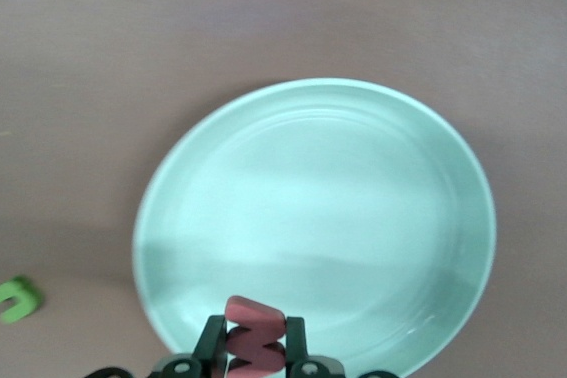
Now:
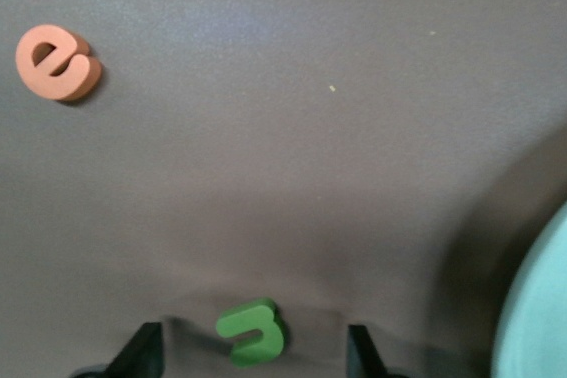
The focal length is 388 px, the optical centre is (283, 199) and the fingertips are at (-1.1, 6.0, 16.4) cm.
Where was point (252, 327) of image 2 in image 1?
[7, 296]
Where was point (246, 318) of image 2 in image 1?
[2, 292]
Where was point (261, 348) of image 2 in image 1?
[16, 310]
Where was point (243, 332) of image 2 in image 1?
[3, 301]
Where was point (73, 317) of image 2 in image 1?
out of view
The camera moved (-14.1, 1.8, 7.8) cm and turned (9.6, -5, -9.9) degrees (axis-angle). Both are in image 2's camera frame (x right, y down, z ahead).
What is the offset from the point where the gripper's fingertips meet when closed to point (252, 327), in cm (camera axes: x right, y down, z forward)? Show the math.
Same point in image 1: (7, 296)
Lens distortion: small
Corrected for the turn = (7, 296) rotated by (-9.6, 5, 9.9) degrees = (26, 314)
Parallax in x = 26 - 252 = -226 px
Pixels from centre = 26 - 283 = -257 px
Depth = (focal length * move right - pixels from centre * move ahead) / parallax = (388 * (-14.1) - (-257) * 7.8) / (-226) = (-5470.8 - (-2004.6)) / (-226) = -3466.2 / (-226) = 15.3 cm
Right of the camera = (x - centre x) * depth / focal length = (252 - 283) * 15.3 / 388 = -1.2 cm
Down from the camera = (y - centre y) * depth / focal length = (327 - 199) * 15.3 / 388 = 5.0 cm
Offset = (right, down, depth) - fingertips = (-1.2, 5.0, 15.3) - (-1.1, 6.0, 16.4) = (-0.1, -1.0, -1.1) cm
Between the fingers? yes
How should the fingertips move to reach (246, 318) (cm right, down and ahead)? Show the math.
Same point in image 1: (2, 292)
Lens distortion: small
Corrected for the turn = (2, 292) rotated by (-9.6, 5, 9.9) degrees = (23, 309)
Parallax in x = 23 - 246 = -223 px
Pixels from centre = 23 - 283 = -260 px
Depth = (focal length * move right - pixels from centre * move ahead) / parallax = (388 * (-14.1) - (-260) * 7.8) / (-223) = (-5470.8 - (-2028)) / (-223) = -3442.8 / (-223) = 15.4 cm
Right of the camera = (x - centre x) * depth / focal length = (246 - 283) * 15.4 / 388 = -1.5 cm
Down from the camera = (y - centre y) * depth / focal length = (318 - 199) * 15.4 / 388 = 4.7 cm
Offset = (right, down, depth) - fingertips = (-1.5, 4.7, 15.4) - (-1.1, 6.0, 16.4) = (-0.4, -1.3, -1.0) cm
Between the fingers? maybe
